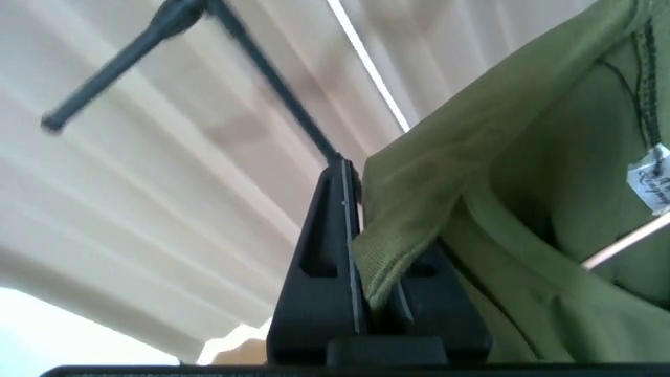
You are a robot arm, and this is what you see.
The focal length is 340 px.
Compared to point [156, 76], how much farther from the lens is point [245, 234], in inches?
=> 11.8
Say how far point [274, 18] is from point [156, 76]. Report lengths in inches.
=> 9.7
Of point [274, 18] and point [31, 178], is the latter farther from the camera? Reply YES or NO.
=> YES
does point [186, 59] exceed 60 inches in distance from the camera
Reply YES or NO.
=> NO
